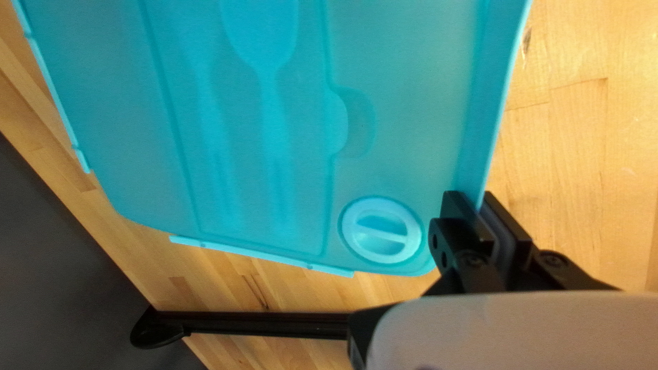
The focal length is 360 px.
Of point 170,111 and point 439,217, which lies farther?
point 170,111

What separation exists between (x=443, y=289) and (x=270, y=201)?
11.2 cm

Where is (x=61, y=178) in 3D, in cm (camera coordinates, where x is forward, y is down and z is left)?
(39.8, -1.8, 29.1)

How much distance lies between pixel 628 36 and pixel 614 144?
0.064 meters

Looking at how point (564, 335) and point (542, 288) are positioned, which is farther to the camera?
point (542, 288)

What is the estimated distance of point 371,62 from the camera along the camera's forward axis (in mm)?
147

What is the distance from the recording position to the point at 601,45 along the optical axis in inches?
7.61

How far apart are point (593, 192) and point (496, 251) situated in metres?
0.171

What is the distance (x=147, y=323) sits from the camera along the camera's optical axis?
0.512m

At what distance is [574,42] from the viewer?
196mm

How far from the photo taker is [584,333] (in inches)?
2.84

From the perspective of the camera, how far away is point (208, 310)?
483 mm

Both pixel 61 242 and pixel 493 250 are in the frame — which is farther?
pixel 61 242

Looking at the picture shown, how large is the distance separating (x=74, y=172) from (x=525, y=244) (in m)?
0.430

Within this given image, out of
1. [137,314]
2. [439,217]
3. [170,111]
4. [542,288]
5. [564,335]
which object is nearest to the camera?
[564,335]

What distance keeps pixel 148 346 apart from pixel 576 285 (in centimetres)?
51.6

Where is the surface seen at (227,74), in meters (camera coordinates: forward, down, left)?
(0.168, -0.056, 0.046)

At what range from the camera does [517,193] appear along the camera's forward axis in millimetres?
257

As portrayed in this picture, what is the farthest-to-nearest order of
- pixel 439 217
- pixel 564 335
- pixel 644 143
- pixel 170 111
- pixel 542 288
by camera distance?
pixel 644 143
pixel 170 111
pixel 439 217
pixel 542 288
pixel 564 335

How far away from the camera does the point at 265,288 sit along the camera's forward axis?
1.361 ft

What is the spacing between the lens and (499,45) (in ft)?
0.404

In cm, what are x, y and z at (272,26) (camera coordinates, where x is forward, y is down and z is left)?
(15.2, -7.1, 2.3)

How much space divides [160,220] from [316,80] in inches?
5.51
